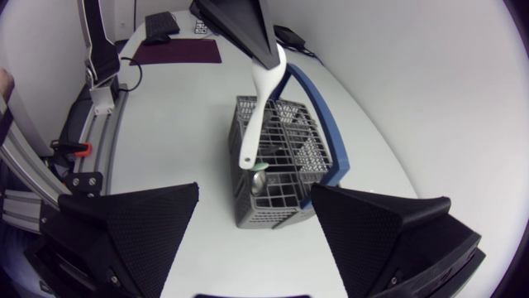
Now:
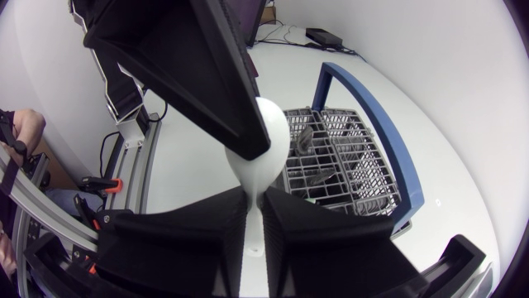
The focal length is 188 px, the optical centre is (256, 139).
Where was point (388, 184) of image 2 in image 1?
[325, 163]
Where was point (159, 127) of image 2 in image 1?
[127, 97]
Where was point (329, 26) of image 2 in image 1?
[296, 27]
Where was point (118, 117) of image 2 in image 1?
[96, 82]
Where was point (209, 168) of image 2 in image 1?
[172, 139]
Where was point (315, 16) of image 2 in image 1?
[286, 16]
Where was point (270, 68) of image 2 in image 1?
[232, 58]
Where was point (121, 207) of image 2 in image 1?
[90, 170]
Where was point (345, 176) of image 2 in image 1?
[291, 152]
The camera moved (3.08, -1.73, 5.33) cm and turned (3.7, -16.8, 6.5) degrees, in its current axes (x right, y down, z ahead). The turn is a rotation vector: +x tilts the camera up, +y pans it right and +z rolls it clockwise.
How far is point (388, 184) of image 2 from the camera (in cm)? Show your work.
In image 1: (325, 163)
Lens distortion: too large to triangulate
Depth by eye ≈ 19.3 cm
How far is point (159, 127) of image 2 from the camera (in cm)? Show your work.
In image 1: (127, 97)
Lens distortion: too large to triangulate
Depth by eye ≈ 45.4 cm
